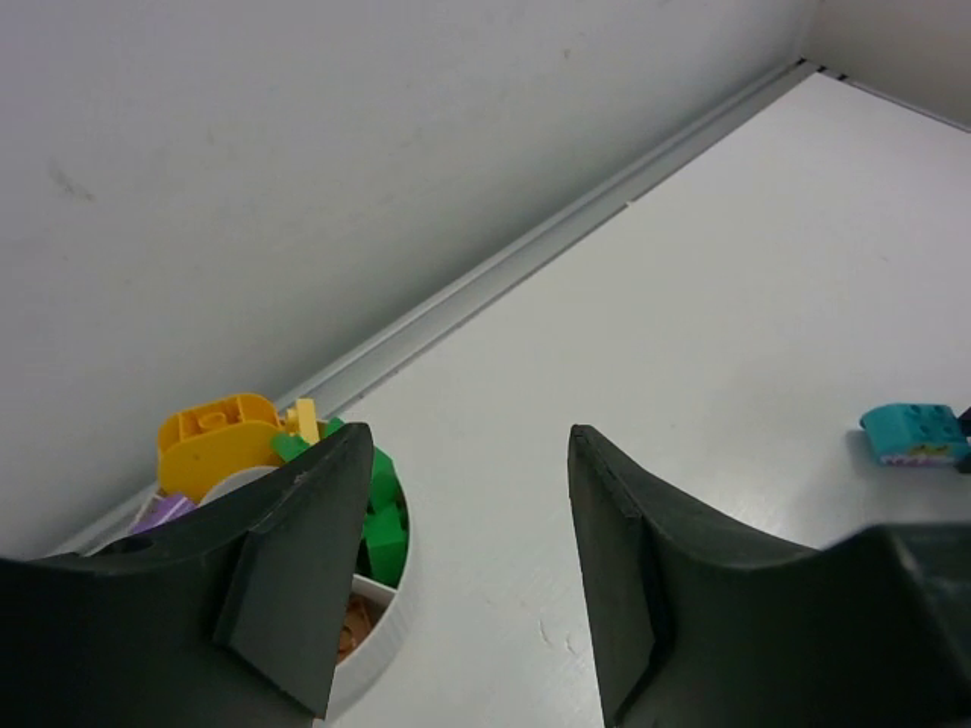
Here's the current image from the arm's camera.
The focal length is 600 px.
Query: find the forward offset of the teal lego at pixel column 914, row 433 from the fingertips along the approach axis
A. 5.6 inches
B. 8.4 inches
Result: A.
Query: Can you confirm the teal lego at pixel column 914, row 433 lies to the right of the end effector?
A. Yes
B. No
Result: A.
